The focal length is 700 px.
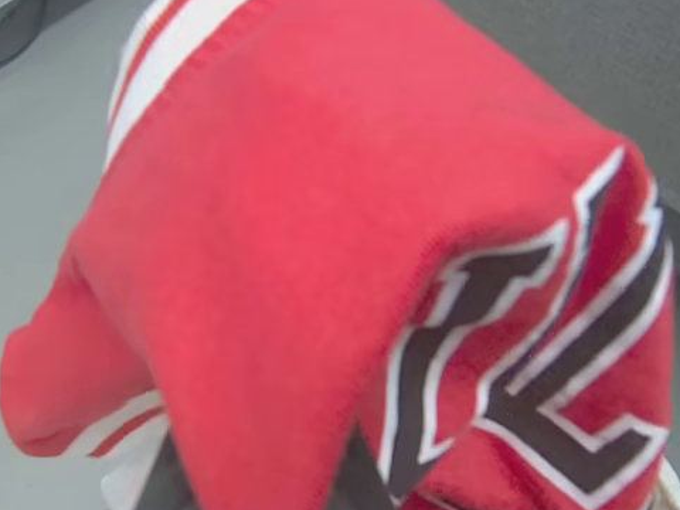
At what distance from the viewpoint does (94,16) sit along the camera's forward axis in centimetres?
68.4

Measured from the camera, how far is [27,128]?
1.976 ft

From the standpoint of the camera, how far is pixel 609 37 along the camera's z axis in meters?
0.39

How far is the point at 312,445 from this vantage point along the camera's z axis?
0.221 ft

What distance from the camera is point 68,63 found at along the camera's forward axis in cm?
64.8

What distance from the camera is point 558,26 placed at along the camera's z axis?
40.4cm

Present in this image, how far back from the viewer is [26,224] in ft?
1.79
